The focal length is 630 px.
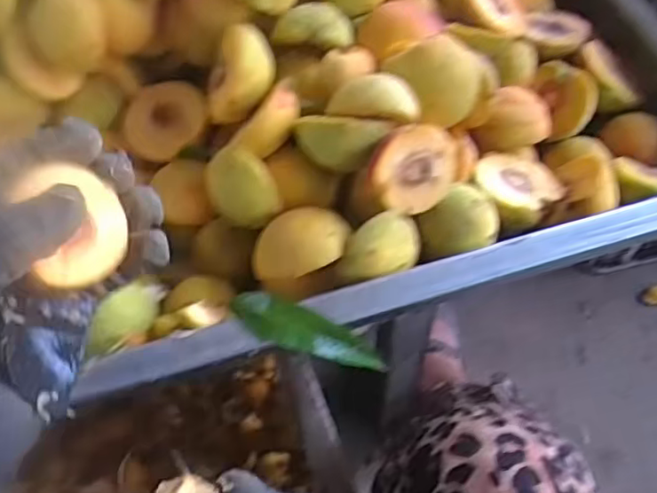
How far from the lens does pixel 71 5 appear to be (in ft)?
1.343

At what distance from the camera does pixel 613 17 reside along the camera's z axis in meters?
0.516

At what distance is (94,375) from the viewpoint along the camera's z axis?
34.4 centimetres

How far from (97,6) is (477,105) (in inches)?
10.18

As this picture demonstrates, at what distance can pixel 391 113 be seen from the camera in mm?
377

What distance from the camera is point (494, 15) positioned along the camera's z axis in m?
0.472

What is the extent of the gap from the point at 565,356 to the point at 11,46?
70.5cm

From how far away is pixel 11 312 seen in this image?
0.264 m

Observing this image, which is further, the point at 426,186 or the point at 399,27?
the point at 399,27

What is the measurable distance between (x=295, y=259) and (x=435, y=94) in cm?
14.3

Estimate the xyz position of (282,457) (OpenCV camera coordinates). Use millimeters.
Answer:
(-44, 205, 610)

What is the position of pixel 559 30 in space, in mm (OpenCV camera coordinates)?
(180, -168, 489)

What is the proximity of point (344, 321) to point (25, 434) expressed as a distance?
0.589 feet

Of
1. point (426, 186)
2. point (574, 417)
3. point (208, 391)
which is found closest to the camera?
point (426, 186)

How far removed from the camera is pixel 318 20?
0.418 metres

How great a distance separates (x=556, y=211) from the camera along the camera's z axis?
42.1 cm

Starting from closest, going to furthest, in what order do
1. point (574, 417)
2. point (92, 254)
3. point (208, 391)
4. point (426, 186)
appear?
point (92, 254) < point (426, 186) < point (208, 391) < point (574, 417)

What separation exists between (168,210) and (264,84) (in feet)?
0.345

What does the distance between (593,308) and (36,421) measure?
74.8 centimetres

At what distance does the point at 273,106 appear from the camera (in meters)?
0.390

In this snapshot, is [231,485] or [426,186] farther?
[426,186]

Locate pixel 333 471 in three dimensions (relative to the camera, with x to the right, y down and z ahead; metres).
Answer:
(0.004, 0.175, 0.491)

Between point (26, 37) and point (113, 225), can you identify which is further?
point (26, 37)
